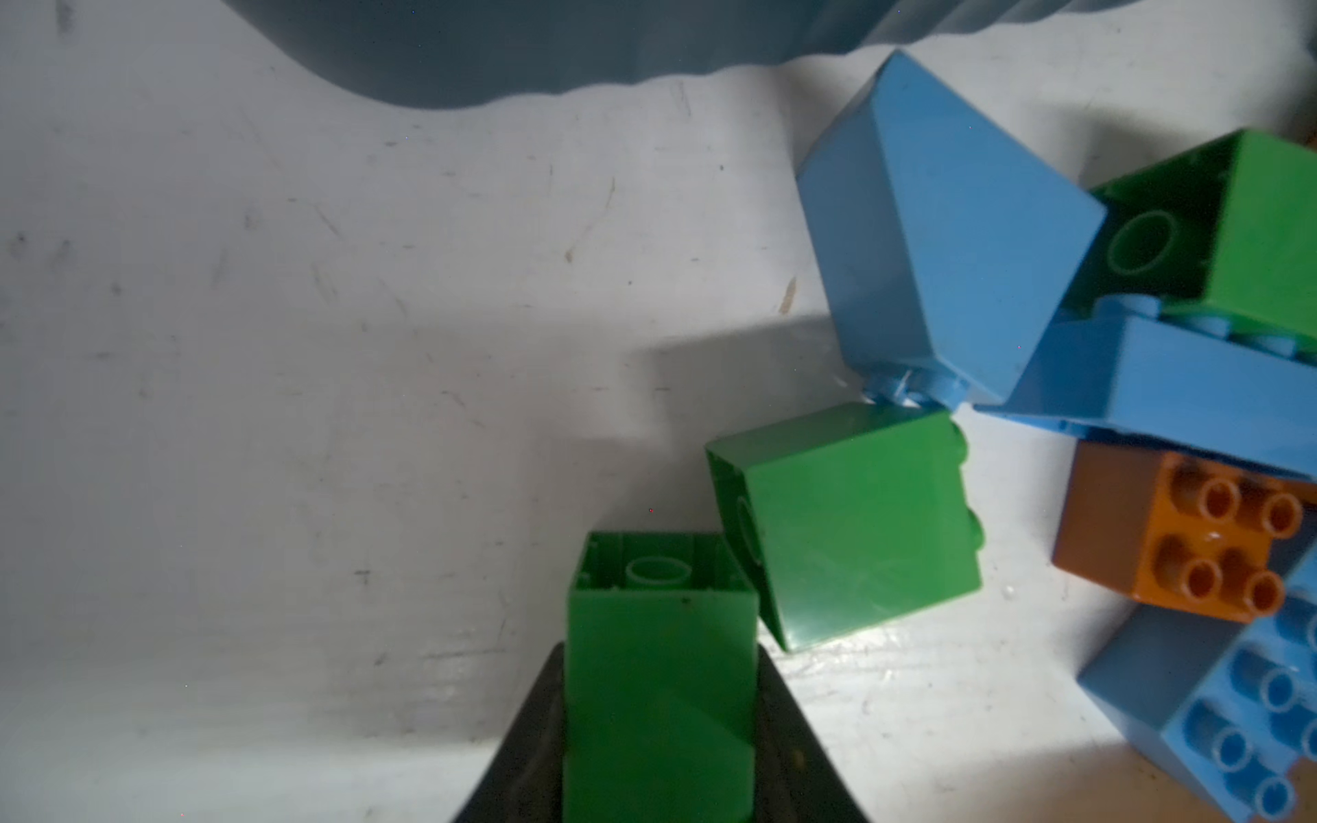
If something were placed exactly halfway between the small green brick located at x=1204, y=238 and the blue brick located at x=953, y=232, would it appear to the left of the small green brick located at x=1204, y=238?
Options: yes | no
yes
Would a left-to-right scan of this photo reach the blue brick located at x=953, y=232 before the small green brick located at x=1204, y=238?
Options: yes | no
yes
